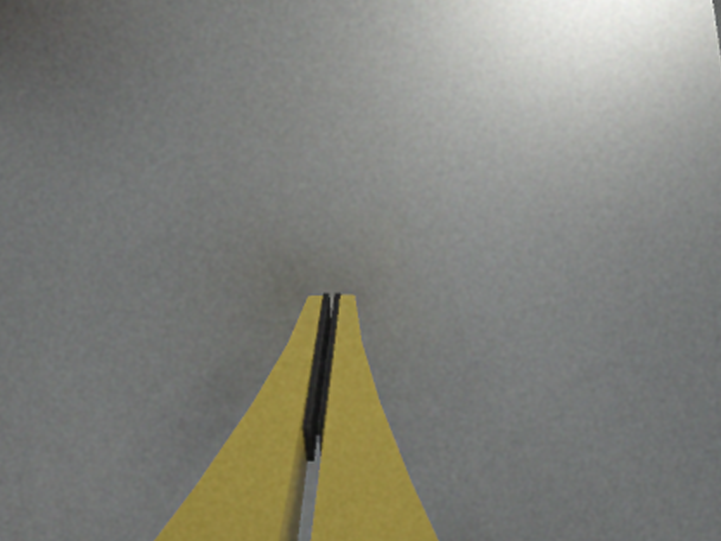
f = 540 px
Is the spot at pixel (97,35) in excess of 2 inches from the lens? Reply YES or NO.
YES

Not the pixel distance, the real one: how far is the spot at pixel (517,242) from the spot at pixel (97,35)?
4.3 inches

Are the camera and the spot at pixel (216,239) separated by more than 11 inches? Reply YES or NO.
NO

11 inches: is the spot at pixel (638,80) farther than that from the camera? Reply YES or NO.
NO

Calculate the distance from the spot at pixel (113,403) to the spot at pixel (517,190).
4.4 inches

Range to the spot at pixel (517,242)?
5.4 inches

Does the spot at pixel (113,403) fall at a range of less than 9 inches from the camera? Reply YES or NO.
YES

